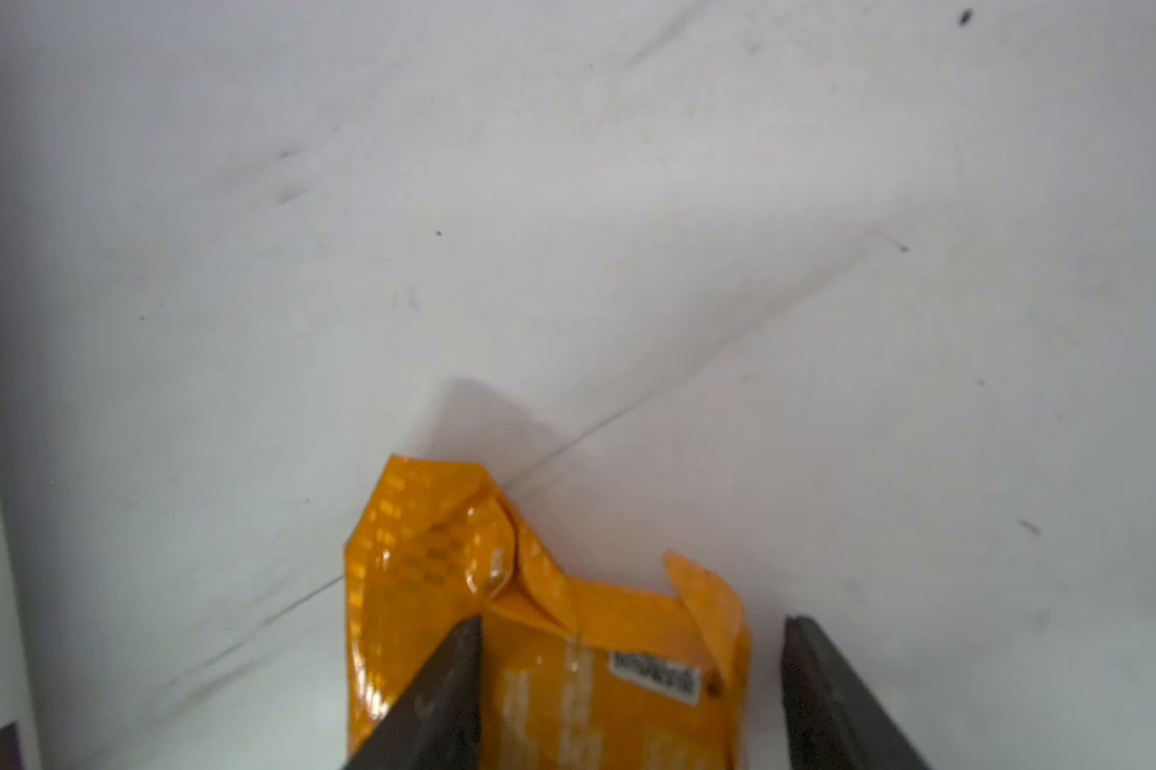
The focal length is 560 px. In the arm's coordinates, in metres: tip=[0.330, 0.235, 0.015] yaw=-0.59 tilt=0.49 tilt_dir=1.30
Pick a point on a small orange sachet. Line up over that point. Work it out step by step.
Small orange sachet: at (544, 681)
Going straight down, the gripper lands at: (624, 650)
Gap right in the picture ≈ -0.010 m
Gap up in the picture ≈ 0.001 m
Picture right, in the arm's axes = (cos(yaw), sin(yaw)) = (cos(-0.59), sin(-0.59)) = (0.831, -0.556)
Picture up, in the arm's axes = (-sin(yaw), cos(yaw)) = (0.556, 0.831)
Move = gap right × picture right + gap up × picture up = -0.010 × (0.831, -0.556) + 0.001 × (0.556, 0.831) = (-0.008, 0.006) m
New position = tip + move = (0.330, 0.235) + (-0.008, 0.006) = (0.322, 0.241) m
Distance to move = √((-0.008)² + 0.006²) = 0.010 m
Lined up before the move (within 0.02 m)? 0.010 < 0.02, so yes
